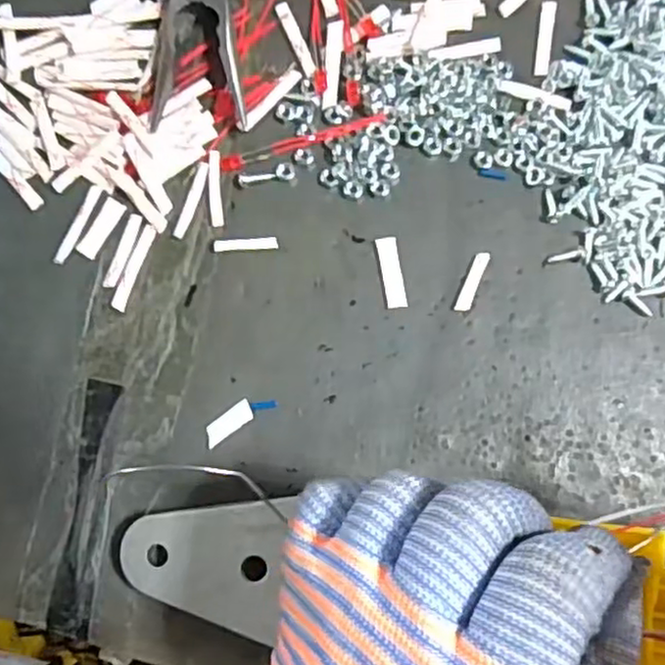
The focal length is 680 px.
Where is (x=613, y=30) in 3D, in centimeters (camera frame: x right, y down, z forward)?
(11.1, -11.4, 28.3)

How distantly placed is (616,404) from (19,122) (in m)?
0.255

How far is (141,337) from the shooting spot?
0.882ft

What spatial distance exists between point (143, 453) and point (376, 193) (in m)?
0.134

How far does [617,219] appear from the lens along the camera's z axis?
267mm

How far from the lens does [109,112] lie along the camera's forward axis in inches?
11.08

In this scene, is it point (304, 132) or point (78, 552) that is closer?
point (78, 552)

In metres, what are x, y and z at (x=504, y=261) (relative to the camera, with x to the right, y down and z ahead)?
(0.068, -0.025, 0.269)

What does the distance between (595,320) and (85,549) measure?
213 millimetres

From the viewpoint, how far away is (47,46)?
0.955 feet

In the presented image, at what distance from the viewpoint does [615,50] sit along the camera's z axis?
11.04 inches

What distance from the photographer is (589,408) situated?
0.841ft

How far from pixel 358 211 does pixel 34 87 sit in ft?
0.443

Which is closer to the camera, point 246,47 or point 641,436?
point 641,436

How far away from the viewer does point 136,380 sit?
26.4cm

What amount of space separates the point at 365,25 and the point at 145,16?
8.7 cm

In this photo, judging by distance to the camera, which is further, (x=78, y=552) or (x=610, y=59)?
(x=610, y=59)

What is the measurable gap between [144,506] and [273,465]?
0.051m

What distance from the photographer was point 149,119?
0.276m

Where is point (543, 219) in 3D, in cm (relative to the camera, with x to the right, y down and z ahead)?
(8.3, -4.1, 27.1)

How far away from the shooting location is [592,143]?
27.4 cm
